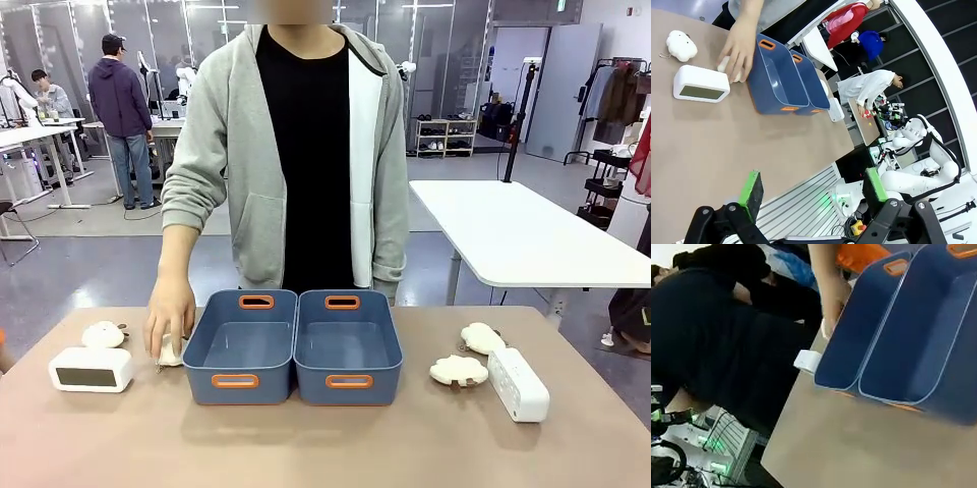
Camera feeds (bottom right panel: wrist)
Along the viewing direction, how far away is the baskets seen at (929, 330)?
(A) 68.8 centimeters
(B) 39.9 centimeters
A
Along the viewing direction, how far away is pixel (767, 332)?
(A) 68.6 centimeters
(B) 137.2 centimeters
B
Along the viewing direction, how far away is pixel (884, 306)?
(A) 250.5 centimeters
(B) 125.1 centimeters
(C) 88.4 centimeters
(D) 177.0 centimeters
C
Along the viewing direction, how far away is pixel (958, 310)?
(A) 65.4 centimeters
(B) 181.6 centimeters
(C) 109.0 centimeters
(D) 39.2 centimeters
A
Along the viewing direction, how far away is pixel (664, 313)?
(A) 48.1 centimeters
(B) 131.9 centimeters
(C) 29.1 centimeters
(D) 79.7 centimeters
B
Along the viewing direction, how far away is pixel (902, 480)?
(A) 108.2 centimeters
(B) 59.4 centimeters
B
